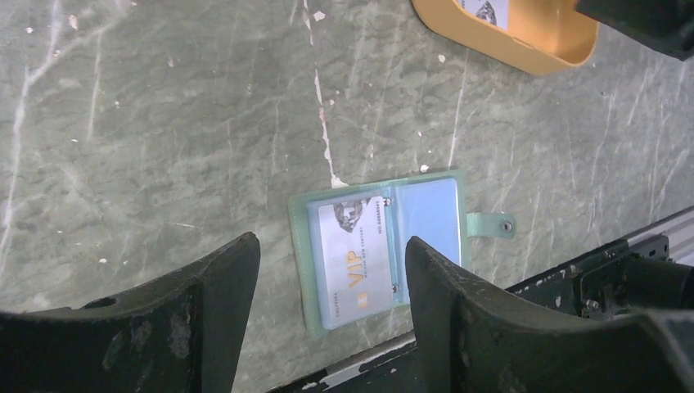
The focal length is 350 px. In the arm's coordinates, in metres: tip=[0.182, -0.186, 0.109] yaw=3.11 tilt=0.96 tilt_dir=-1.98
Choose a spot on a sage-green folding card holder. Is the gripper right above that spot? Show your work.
Sage-green folding card holder: at (355, 221)
Going straight down, the gripper lands at: (266, 220)
Gap right in the picture ≈ 0.061 m
Gap up in the picture ≈ -0.001 m
Picture right, in the arm's axes = (cos(yaw), sin(yaw)) = (cos(3.11), sin(3.11)) = (-1.000, 0.032)
Picture up, in the arm's axes = (-sin(yaw), cos(yaw)) = (-0.032, -1.000)
Move = gap right × picture right + gap up × picture up = 0.061 × (-1.000, 0.032) + (-0.001) × (-0.032, -1.000) = (-0.061, 0.003) m
New position = tip + move = (0.182, -0.186) + (-0.061, 0.003) = (0.121, -0.183) m
Length of the move = √((-0.061)² + 0.003²) = 0.061 m
Lined up (within 0.02 m)? 0.061 ≥ 0.02, so no
